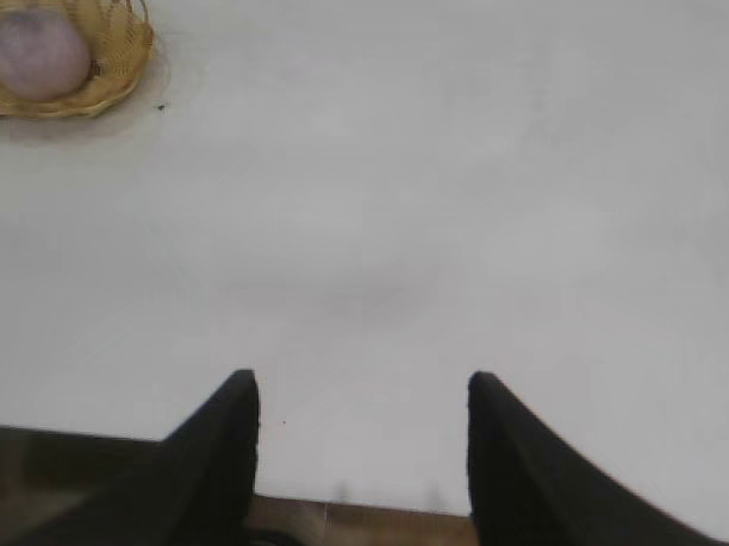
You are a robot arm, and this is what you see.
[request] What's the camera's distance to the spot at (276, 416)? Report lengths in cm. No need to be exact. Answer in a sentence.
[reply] The range from the camera to the spot at (276, 416) is 33 cm.
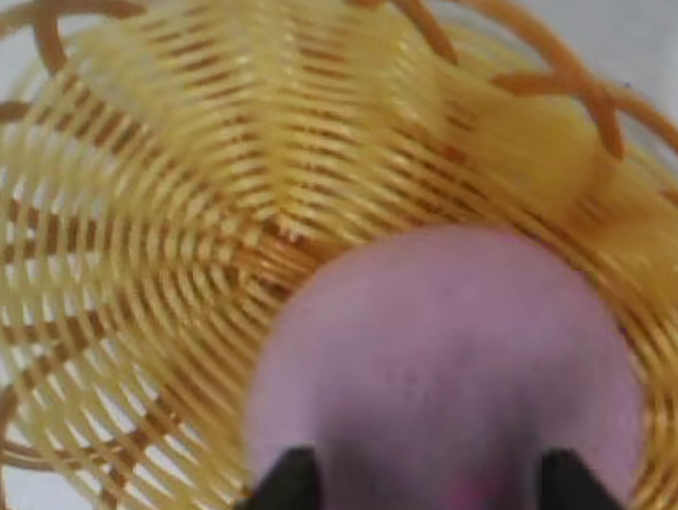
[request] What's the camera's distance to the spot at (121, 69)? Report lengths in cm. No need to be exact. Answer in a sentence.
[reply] The range from the camera to the spot at (121, 69) is 16 cm.
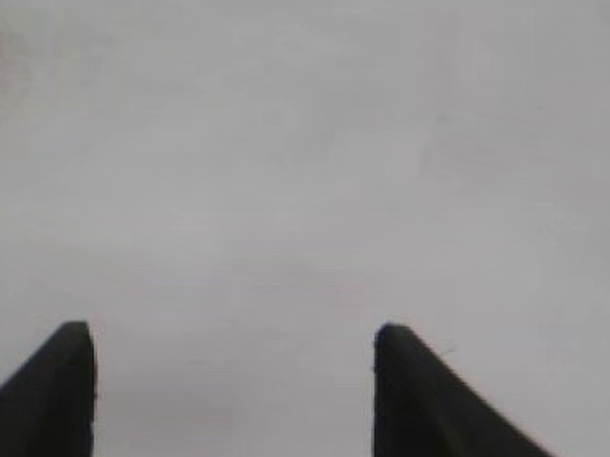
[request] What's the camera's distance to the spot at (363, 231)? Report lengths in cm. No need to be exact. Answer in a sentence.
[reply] The range from the camera to the spot at (363, 231) is 39 cm.
